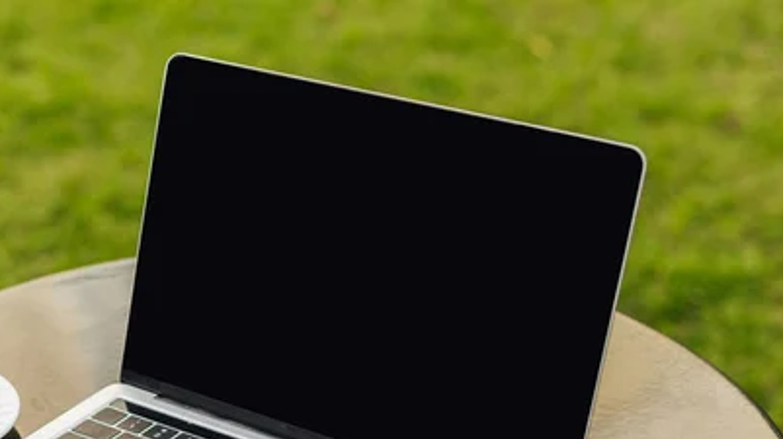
**Question:** Report the point-to-point distance between the laptop lid at column 381, row 278 and the laptop at column 313, row 400.
**Answer:** 3.4 inches

**Question:** Distance from camera to the surface at column 485, row 242: does it exceed 20 inches? Yes or no?
**Answer:** yes

**Question:** Give the 3D distance separating the surface at column 459, row 231 and the surface at column 485, row 242.
**Answer:** 0.7 inches

**Question:** Estimate the real-world distance between the surface at column 200, row 262 and the surface at column 578, row 180.
**Answer:** 9.8 inches

**Question:** Camera-to-laptop lid at column 381, row 278 range?
**Answer:** 43.2 inches

**Question:** What's the z-distance of the laptop at column 313, row 400 from the camera?
**Answer:** 44.4 inches

